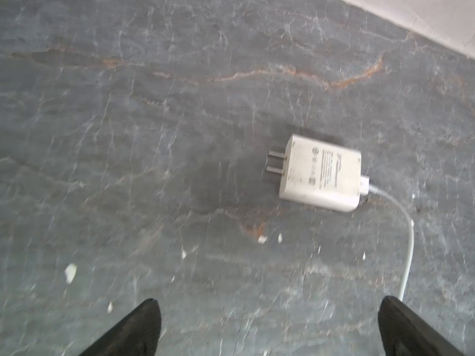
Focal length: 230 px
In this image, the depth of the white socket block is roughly 17.2 centimetres.
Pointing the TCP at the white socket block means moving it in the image up.
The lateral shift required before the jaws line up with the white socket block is 4.0 centimetres to the right.
